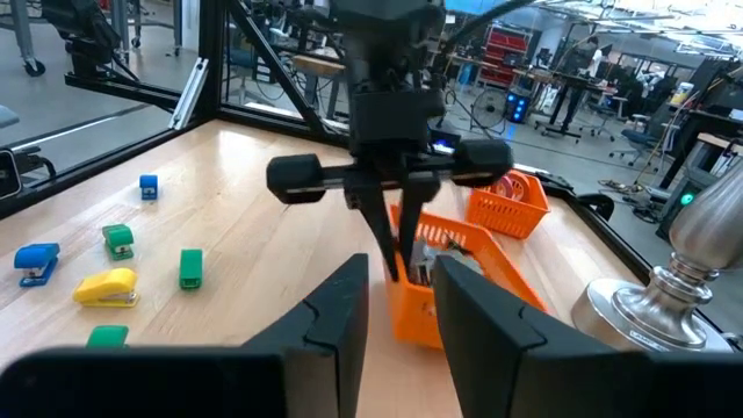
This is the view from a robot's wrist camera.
Query: Where does the yellow stapler at (x=105, y=289) sit laterally compared with the fingertips? Tell me briefly.
Result: Measured left/right from the fingertips, the yellow stapler at (x=105, y=289) sits 20.3 centimetres left.
Query: Looking at this photo, what's the depth of the yellow stapler at (x=105, y=289)? Tell me briefly.
Result: The depth of the yellow stapler at (x=105, y=289) is 27.0 centimetres.
